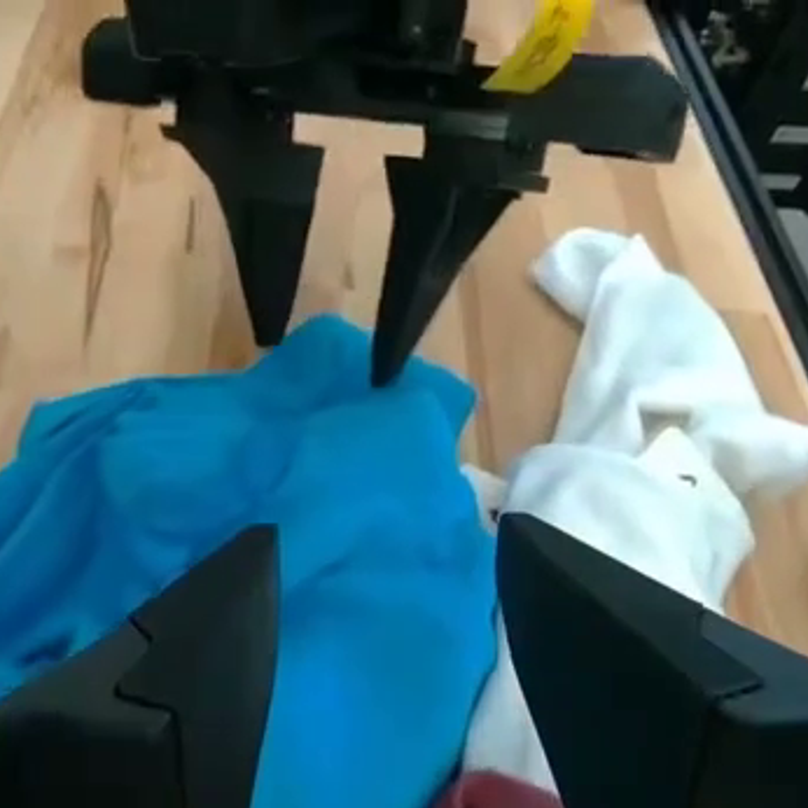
Vertical direction of the maroon garment at column 489, row 806 from the white garment at column 671, row 444 in the frame: down
Carrying the maroon garment at column 489, row 806 to the white garment at column 671, row 444 means a horizontal move to the right in the frame.
